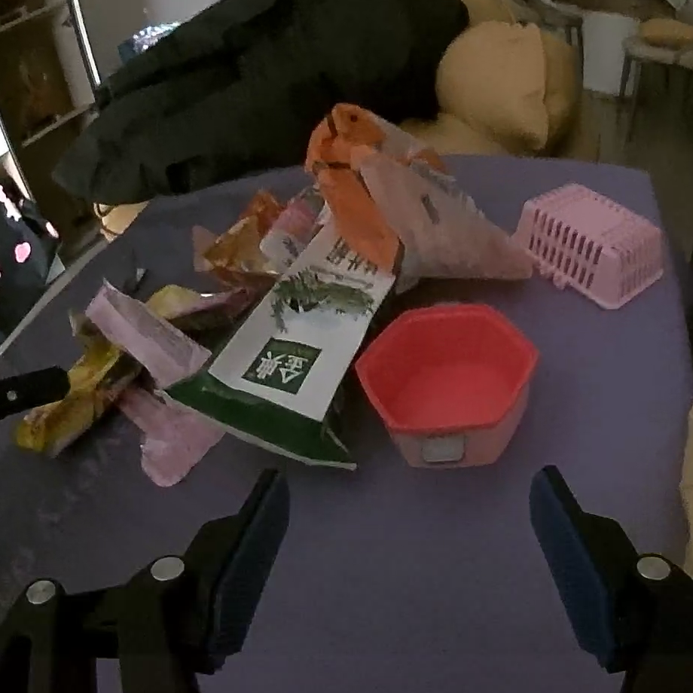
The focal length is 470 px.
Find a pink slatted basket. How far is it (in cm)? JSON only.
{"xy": [592, 245], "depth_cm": 22.8}
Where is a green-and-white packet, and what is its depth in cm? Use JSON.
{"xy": [296, 351], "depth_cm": 19.3}
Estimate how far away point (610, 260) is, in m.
0.218
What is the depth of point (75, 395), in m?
0.219
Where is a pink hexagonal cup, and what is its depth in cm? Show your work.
Pixel: (445, 381)
Opposite edges: (412, 309), (500, 455)
Size in pixels = √((500 − 412)² + (455 − 309)²) = 170 px
Real size ≈ 7.2 cm
Distance from the camera = focal length × real size ÷ size in pixels = 470 × 7.2 ÷ 170 = 19.9 cm
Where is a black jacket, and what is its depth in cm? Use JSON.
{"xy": [273, 80], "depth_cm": 47.7}
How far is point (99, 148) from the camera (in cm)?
48.9
